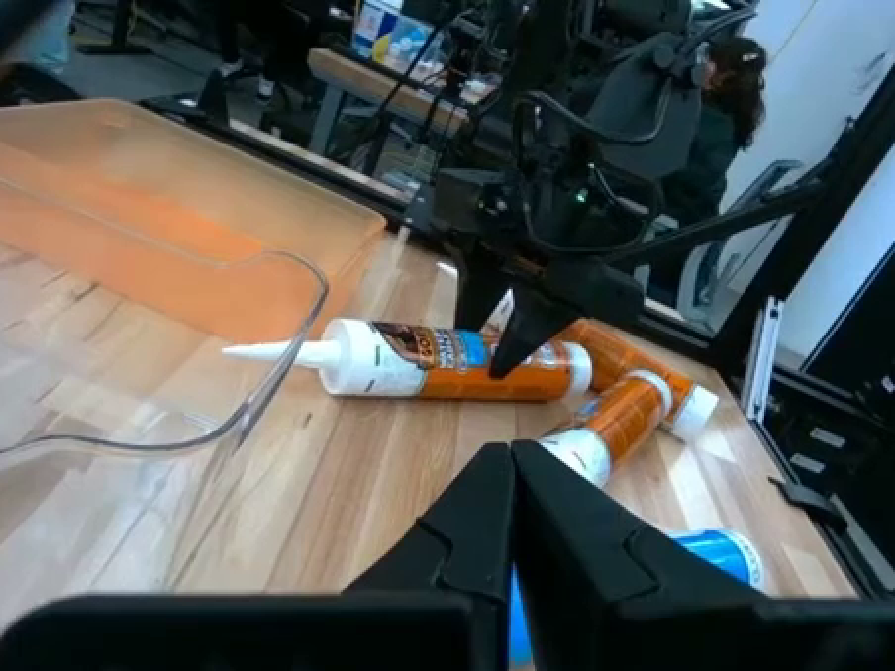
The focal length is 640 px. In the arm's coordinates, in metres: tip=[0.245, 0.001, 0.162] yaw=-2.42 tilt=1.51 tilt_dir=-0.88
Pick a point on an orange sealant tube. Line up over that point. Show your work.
Orange sealant tube: pixel (616, 418)
Going straight down, the gripper lands: below the image
Error right in the image ≈ 0.157 m
Error up in the image ≈ 0.308 m
Image right, in the arm's axes = (cos(yaw), sin(yaw)) = (cos(-2.42), sin(-2.42)) = (-0.751, -0.661)
Image up, in the arm's axes = (-sin(yaw), cos(yaw)) = (0.661, -0.751)
Move = error right · image right + error up · image up = 0.157 · (-0.751, -0.661) + 0.308 · (0.661, -0.751) = (0.086, -0.335) m
New position = tip + move = (0.245, 0.001) + (0.086, -0.335) = (0.331, -0.334) m
Length of the move = √(0.086² + (-0.335)²) = 0.346 m
Already lined up (within 0.02 m)? 0.346 ≥ 0.02, so no
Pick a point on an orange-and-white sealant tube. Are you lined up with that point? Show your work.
Orange-and-white sealant tube: pixel (375, 357)
Going straight down, the gripper lands: below the image
Error right in the image ≈ -0.017 m
Error up in the image ≈ 0.294 m
Image right, in the arm's axes = (cos(yaw), sin(yaw)) = (cos(-2.42), sin(-2.42)) = (-0.751, -0.661)
Image up, in the arm's axes = (-sin(yaw), cos(yaw)) = (0.661, -0.751)
Move = error right · image right + error up · image up = -0.017 · (-0.751, -0.661) + 0.294 · (0.661, -0.751) = (0.207, -0.210) m
New position = tip + move = (0.245, 0.001) + (0.207, -0.210) = (0.452, -0.209) m
Length of the move = √(0.207² + (-0.210)²) = 0.295 m
Lined up (within 0.02 m)? 0.295 ≥ 0.02, so no
